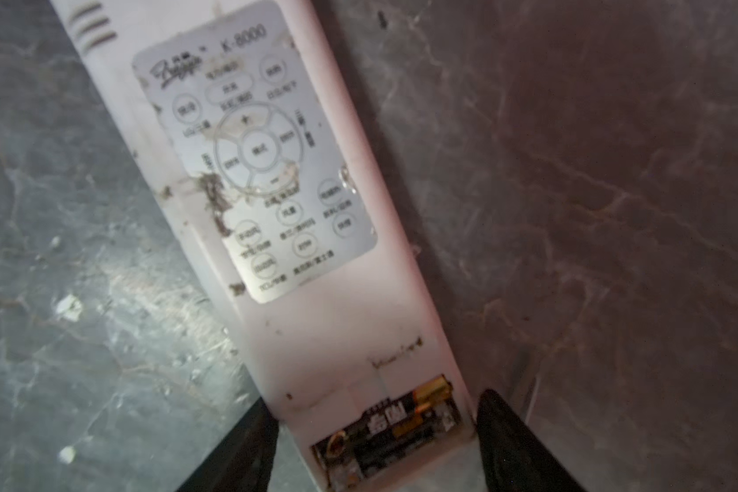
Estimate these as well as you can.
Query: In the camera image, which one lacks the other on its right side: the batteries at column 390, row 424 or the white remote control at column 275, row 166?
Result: the batteries
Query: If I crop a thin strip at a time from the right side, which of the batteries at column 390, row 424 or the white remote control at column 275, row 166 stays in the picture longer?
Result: the white remote control
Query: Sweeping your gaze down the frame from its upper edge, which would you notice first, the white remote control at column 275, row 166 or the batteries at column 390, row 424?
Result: the white remote control
